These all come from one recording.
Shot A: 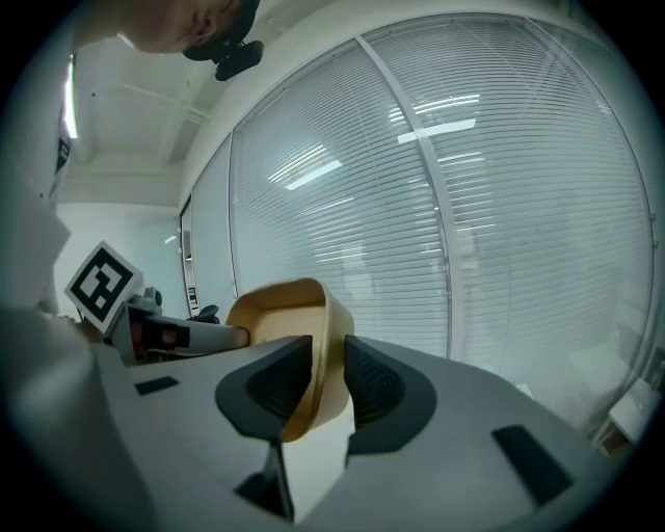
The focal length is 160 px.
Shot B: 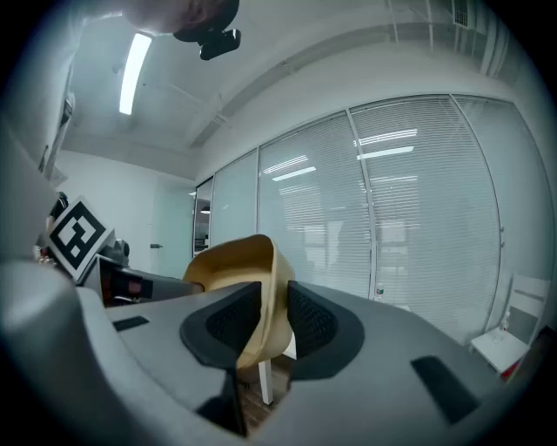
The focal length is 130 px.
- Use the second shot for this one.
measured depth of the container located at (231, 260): 15.8 cm.
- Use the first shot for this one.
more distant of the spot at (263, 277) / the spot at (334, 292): The spot at (263, 277).
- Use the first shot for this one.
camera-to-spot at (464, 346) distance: 33.1 cm.
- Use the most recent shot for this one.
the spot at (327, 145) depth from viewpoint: 102.7 cm.
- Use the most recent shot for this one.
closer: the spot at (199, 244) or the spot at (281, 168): The spot at (281, 168).
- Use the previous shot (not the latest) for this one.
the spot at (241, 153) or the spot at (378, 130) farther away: The spot at (241, 153).
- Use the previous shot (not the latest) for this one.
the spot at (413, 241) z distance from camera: 41.0 cm.
